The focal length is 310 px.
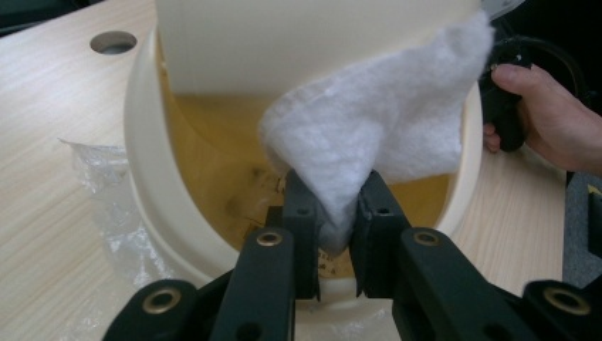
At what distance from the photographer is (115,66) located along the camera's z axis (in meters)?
0.338

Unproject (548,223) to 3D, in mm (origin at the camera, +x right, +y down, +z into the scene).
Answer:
(236, 51, 292)

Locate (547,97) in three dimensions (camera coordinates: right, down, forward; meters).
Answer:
(0.203, -0.061, 0.252)

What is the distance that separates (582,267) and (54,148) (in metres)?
1.432

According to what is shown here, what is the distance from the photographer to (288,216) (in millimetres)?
77

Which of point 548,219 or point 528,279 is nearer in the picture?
point 528,279

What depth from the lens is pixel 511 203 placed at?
30.0 centimetres

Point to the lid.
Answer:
(284, 43)

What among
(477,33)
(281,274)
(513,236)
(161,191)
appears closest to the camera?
(281,274)

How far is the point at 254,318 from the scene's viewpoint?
0.050 metres

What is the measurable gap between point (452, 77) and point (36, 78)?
1.267 feet

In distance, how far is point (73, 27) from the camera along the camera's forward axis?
368 mm

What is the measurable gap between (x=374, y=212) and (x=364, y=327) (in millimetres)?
168

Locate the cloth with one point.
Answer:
(384, 128)

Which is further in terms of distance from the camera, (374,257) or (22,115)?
(22,115)

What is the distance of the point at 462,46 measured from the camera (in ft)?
0.349

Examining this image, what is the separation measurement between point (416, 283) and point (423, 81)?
0.058 metres

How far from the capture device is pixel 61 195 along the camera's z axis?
0.241 metres

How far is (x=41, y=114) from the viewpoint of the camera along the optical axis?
285mm
